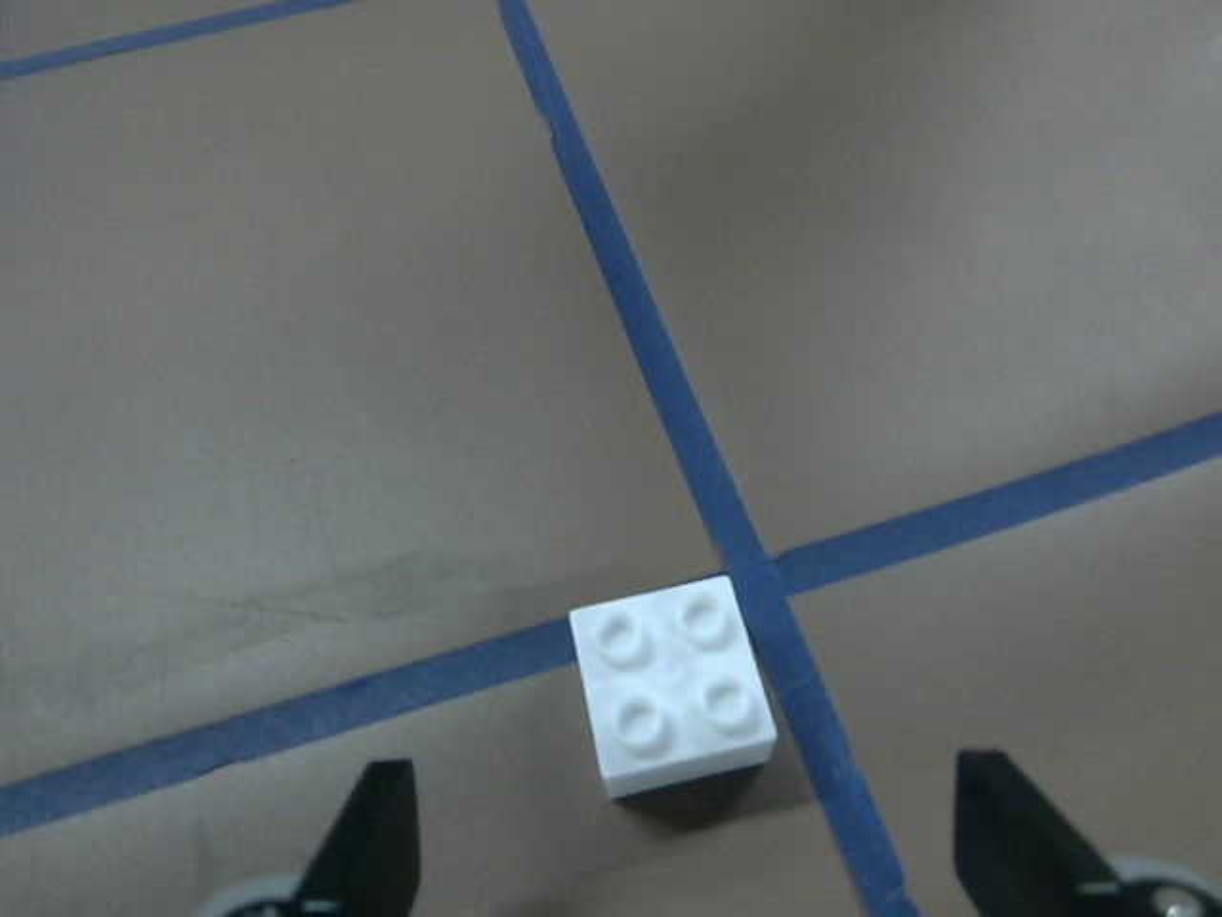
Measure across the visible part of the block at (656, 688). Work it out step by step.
Actual span: about 3.2 cm
Edges: (586, 705), (756, 665)
Apparent span = sqrt((756 - 586)^2 + (705 - 665)^2) = 175 px
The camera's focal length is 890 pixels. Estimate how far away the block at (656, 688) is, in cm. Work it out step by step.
Distance from the camera = focal length * actual span / apparent span = 890 * 3.2 / 175 = 16.3 cm
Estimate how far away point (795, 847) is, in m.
0.168
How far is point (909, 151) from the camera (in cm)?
26.0
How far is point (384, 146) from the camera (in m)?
0.269
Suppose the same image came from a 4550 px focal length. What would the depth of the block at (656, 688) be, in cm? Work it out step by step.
Distance from the camera = focal length * actual span / apparent span = 4550 * 3.2 / 175 = 83.2 cm
